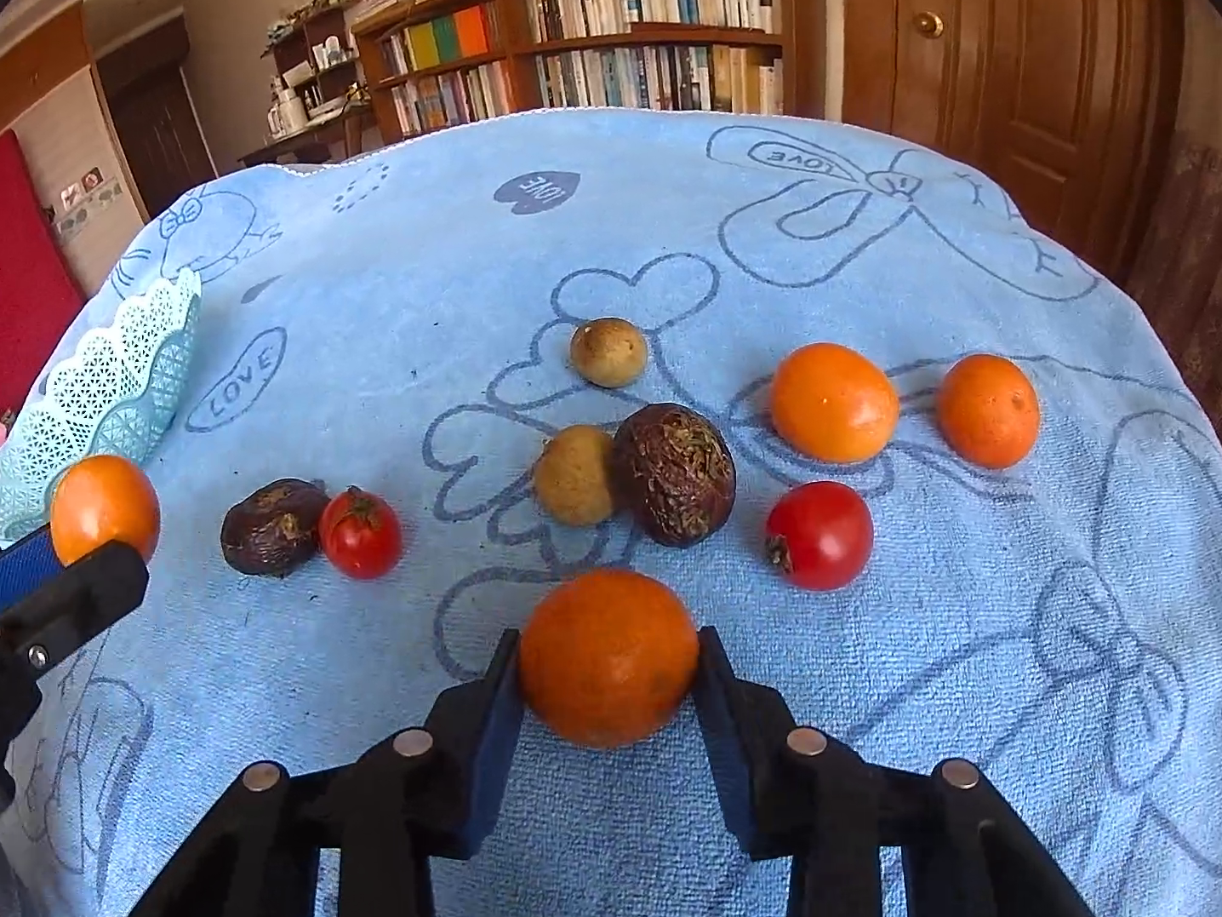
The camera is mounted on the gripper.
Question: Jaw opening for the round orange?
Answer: Looks like 37mm.

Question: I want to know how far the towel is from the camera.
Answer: The camera is 101mm from the towel.

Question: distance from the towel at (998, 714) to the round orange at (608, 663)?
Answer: It's about 105mm.

